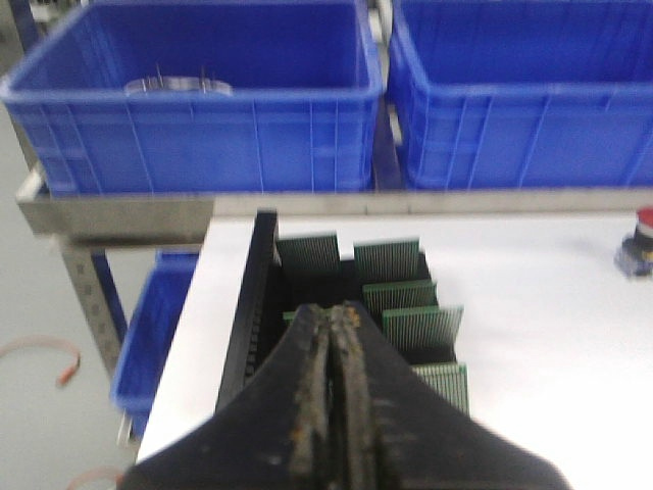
farther item, point (391,112) vs point (335,425) = point (391,112)
point (372,387) depth (from camera) (cm) = 8
camera range to point (20,402) (cm) = 121
point (100,117) depth value (cm) = 55
point (453,156) distance to camera (cm) = 60
